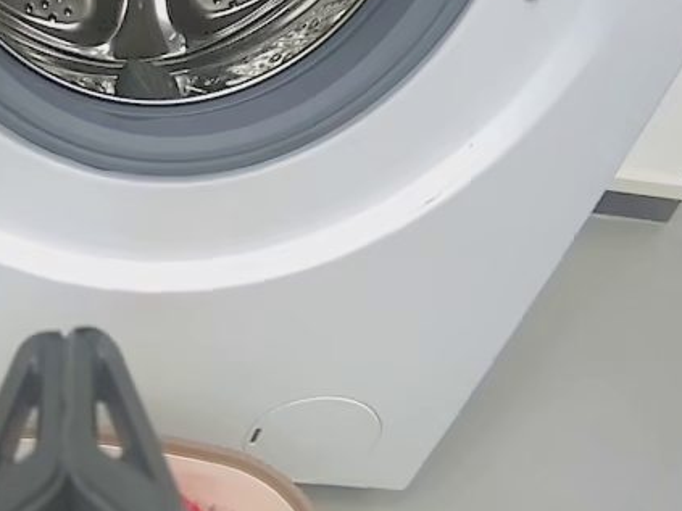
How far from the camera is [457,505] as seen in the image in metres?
0.806

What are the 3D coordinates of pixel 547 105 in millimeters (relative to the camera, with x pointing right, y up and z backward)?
(117, 89, -530)

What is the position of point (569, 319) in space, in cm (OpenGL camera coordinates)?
(28.3, -8.5, -114.1)

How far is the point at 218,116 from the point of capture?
512 mm

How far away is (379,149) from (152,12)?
40.3 cm

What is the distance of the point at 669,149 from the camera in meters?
1.410

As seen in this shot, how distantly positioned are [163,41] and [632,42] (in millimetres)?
482

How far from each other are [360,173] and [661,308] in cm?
81.2

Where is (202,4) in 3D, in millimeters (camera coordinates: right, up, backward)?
(-141, 261, -827)

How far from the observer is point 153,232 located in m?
0.527

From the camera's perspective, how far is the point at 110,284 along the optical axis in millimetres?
524

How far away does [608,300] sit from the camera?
121.2 centimetres

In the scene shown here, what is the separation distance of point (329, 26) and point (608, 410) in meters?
0.653

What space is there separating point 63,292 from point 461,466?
0.488m

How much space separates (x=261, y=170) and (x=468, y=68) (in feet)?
0.443

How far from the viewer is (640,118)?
550 millimetres

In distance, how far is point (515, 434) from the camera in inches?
36.26

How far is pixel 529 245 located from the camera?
597mm
